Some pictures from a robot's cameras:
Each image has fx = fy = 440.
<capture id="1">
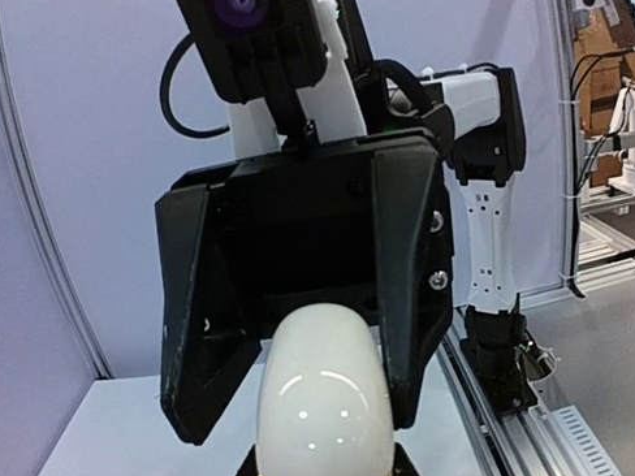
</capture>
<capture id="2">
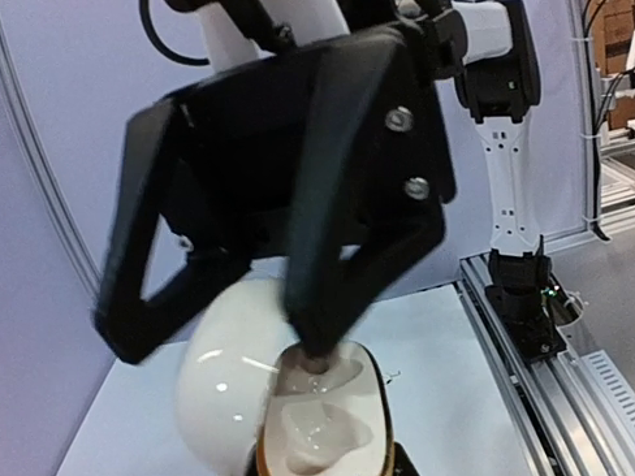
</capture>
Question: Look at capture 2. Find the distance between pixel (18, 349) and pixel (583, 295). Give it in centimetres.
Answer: Looks like 93.6 cm.

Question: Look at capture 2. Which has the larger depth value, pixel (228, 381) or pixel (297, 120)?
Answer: Pixel (297, 120), by depth.

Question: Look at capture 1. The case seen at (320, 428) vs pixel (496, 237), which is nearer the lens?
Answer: The case seen at (320, 428) is the nearer one.

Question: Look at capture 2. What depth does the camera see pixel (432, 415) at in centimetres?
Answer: Pixel (432, 415) sits about 53.6 cm away.

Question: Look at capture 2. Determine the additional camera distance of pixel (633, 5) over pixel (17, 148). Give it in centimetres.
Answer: That's about 197.6 cm.

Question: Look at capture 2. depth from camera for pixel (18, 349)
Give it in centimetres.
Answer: 59.9 cm or so.

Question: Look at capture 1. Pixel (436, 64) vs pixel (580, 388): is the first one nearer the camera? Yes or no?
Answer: No

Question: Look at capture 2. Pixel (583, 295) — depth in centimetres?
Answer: Roughly 63.7 cm from the viewpoint.

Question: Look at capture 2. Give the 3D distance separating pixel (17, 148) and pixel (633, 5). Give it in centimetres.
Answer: Looks like 414.5 cm.

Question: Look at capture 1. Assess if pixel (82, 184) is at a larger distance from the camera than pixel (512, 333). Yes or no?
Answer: Yes

